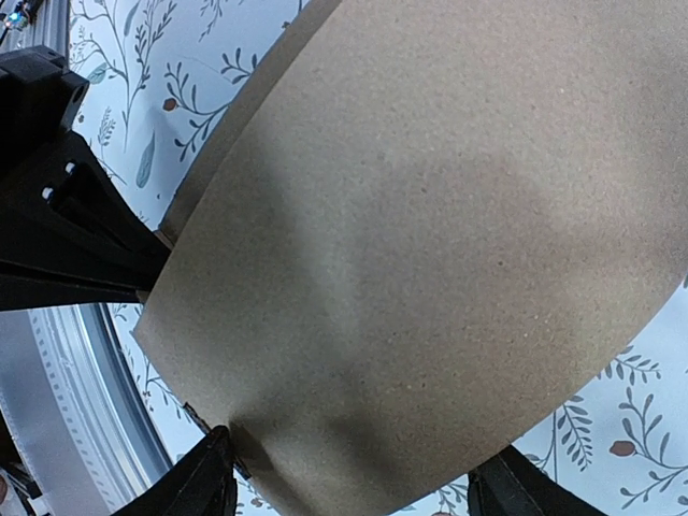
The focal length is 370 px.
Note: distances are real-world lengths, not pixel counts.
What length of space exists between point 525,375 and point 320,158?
5.9 cm

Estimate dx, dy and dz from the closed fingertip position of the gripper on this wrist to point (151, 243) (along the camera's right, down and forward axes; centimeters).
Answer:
(-7.5, -5.7, 3.3)

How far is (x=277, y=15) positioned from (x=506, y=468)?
0.176 metres

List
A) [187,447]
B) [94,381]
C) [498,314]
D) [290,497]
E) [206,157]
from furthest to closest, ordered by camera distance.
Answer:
[94,381]
[187,447]
[206,157]
[290,497]
[498,314]

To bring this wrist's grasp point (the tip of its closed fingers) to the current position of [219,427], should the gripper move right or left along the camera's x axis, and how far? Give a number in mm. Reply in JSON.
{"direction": "left", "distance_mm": 35}

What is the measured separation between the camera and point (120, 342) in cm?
19.5

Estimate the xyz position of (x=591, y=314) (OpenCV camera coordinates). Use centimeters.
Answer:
(4.4, 1.0, 5.5)

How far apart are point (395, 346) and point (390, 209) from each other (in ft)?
0.089

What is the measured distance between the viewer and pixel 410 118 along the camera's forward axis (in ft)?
0.213

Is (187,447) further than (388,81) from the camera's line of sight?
Yes

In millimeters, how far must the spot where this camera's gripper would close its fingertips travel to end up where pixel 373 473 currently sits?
17

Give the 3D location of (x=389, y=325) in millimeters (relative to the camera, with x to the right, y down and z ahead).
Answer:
(9, 14, 71)

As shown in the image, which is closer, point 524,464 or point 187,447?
point 524,464

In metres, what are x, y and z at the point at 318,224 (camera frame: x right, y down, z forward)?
(-0.006, -0.007, 0.075)

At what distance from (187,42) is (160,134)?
0.164ft

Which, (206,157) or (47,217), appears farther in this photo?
(206,157)

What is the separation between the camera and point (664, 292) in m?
0.049

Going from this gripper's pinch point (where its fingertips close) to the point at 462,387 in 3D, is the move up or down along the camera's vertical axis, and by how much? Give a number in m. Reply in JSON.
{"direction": "up", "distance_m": 0.027}

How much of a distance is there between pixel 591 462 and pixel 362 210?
127 mm

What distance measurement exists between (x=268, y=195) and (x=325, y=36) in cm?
3.7

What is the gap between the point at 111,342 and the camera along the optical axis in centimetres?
22.5

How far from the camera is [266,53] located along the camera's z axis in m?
0.132

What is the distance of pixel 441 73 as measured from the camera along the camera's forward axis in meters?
0.061

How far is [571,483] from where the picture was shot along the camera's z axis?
104mm

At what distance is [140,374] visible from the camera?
0.190 metres

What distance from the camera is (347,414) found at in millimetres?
78

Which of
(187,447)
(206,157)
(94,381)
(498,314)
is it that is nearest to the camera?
(498,314)
